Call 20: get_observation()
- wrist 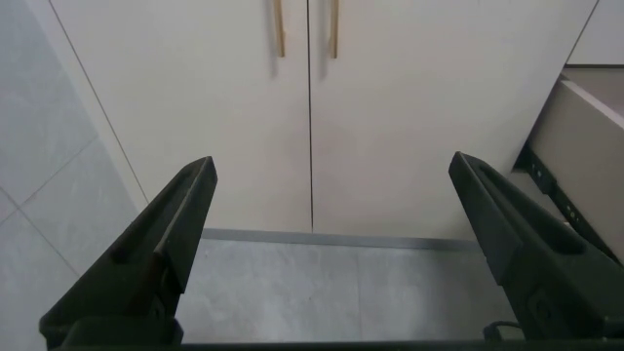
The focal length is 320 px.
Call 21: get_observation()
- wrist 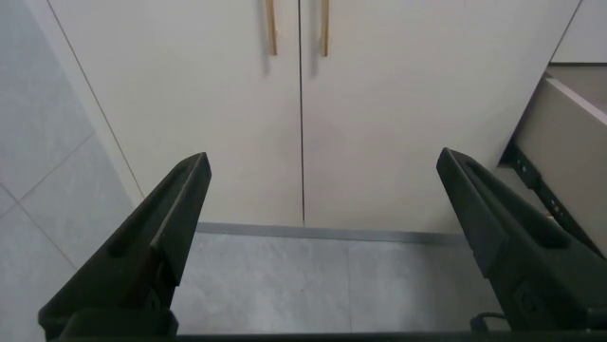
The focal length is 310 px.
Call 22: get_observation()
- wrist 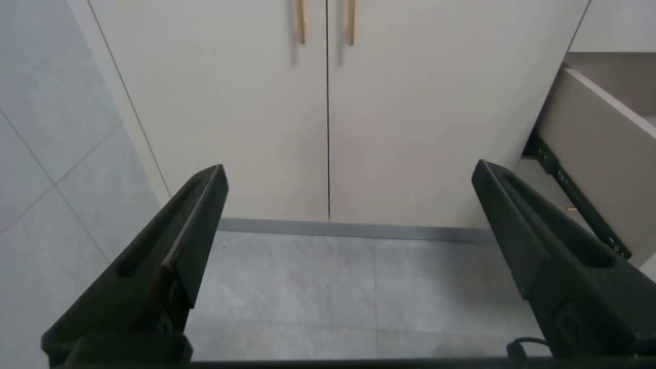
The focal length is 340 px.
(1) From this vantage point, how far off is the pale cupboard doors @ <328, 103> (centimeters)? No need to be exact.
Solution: 67 centimetres
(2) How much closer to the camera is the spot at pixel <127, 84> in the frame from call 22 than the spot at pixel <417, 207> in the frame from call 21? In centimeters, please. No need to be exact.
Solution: 11 centimetres
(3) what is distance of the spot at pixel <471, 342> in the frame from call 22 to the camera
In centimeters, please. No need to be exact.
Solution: 78 centimetres
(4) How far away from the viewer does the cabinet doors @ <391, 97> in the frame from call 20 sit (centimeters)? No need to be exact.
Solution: 57 centimetres
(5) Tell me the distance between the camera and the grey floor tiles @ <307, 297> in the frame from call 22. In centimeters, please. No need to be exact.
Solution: 86 centimetres
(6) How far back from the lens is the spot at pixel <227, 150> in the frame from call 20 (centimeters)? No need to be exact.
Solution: 67 centimetres
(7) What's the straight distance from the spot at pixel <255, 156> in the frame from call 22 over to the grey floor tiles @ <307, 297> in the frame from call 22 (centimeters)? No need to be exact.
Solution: 39 centimetres
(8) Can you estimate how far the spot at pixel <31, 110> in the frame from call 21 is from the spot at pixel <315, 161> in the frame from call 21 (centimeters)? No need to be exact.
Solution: 52 centimetres
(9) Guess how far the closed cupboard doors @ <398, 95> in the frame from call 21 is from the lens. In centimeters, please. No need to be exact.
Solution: 57 centimetres
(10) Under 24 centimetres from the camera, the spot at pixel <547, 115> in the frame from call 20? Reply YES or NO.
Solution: NO
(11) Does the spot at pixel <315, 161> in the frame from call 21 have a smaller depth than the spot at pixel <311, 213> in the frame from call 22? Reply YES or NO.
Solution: YES
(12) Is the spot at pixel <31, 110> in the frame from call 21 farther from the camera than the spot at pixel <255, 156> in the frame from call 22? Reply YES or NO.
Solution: NO
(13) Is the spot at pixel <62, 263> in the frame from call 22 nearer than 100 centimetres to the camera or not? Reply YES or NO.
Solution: YES
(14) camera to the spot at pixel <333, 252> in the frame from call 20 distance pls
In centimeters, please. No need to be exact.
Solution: 93 centimetres
